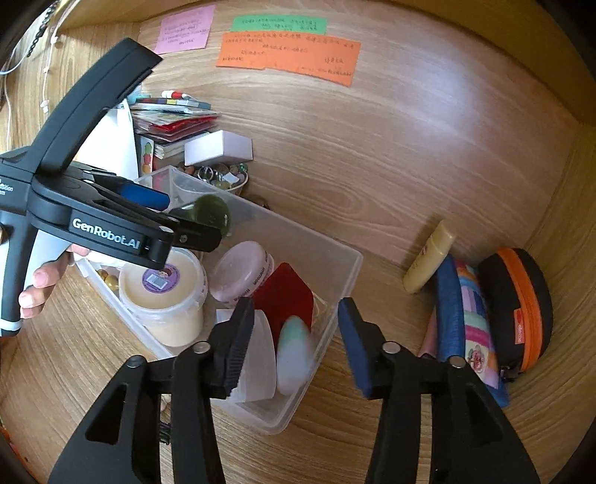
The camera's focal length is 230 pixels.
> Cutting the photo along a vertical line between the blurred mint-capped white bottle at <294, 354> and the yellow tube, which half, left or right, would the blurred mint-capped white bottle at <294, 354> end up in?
left
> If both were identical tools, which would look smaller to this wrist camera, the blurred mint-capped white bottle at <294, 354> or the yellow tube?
the yellow tube
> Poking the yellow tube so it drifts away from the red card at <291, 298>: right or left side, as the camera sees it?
left
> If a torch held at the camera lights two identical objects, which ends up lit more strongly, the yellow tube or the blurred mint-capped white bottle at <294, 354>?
the blurred mint-capped white bottle
